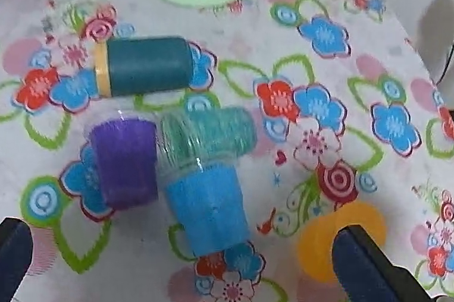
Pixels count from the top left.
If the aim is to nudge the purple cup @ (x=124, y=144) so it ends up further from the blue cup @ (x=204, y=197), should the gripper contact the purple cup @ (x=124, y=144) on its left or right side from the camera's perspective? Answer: Right
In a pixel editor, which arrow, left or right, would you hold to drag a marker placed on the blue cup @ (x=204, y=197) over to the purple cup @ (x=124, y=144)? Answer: Left
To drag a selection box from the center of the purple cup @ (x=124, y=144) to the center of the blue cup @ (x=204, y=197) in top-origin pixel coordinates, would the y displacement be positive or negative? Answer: Positive
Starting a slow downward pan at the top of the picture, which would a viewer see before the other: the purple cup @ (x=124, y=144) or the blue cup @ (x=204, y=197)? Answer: The purple cup
